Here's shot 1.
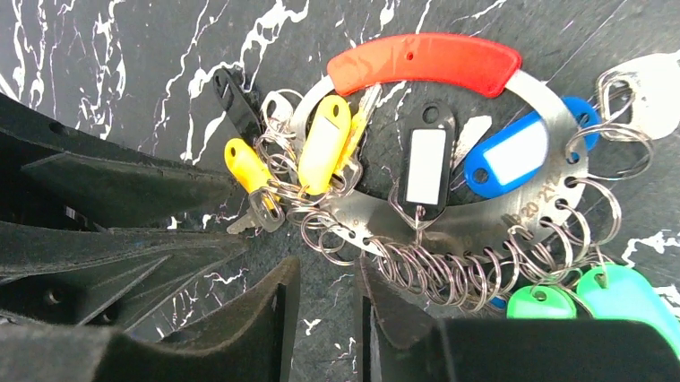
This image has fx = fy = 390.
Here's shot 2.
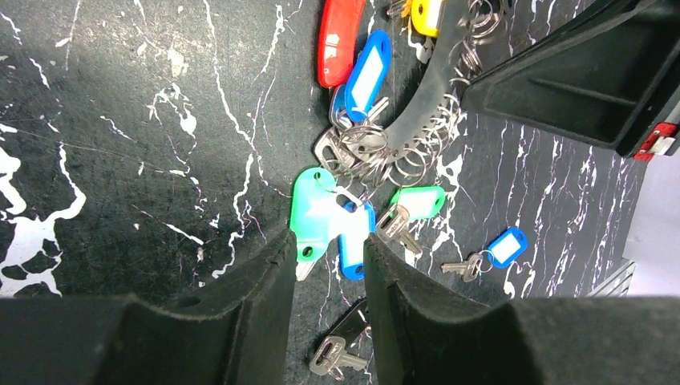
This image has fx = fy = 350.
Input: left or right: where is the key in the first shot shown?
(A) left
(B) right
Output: (B)
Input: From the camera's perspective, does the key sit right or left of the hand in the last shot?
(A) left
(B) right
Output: (B)
